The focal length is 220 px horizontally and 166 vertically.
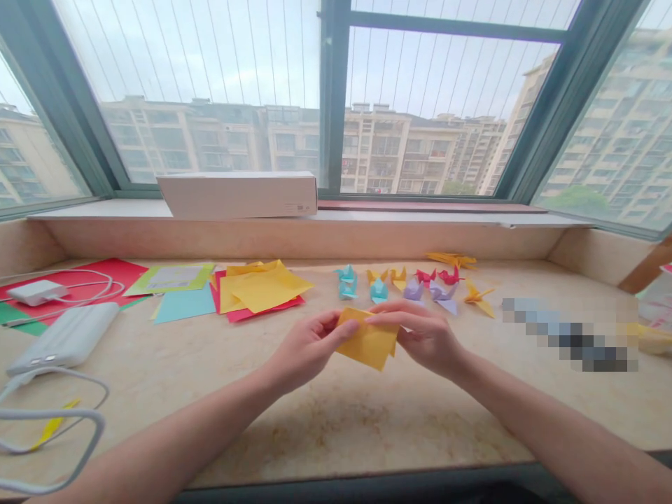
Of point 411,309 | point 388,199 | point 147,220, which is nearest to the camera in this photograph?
point 411,309

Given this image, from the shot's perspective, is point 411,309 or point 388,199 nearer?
point 411,309

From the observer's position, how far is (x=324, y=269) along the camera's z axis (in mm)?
618

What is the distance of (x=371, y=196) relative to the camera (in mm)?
838

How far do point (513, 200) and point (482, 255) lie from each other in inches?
16.37

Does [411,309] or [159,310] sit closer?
[411,309]

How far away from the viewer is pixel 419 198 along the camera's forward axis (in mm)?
852

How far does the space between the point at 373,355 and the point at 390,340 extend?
0.097 ft

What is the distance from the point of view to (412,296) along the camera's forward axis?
47.2cm

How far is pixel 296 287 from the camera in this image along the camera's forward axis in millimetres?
492

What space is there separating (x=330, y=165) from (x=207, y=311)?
67.4 centimetres

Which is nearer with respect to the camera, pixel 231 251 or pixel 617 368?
pixel 617 368

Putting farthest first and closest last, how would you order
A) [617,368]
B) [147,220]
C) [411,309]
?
[147,220] > [617,368] > [411,309]

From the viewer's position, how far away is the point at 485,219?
0.675m

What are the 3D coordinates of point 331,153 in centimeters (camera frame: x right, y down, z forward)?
(-1.4, -44.0, 73.4)

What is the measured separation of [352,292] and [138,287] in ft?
1.562

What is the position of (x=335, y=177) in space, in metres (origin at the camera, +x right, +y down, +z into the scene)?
(0.000, -0.348, 0.777)

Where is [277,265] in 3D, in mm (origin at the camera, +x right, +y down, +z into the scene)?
(-150, 45, 576)

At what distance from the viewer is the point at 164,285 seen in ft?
1.682

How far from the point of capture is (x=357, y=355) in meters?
0.264

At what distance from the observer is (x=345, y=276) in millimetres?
547

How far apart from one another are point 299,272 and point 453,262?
0.455m

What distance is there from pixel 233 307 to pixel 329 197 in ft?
1.950
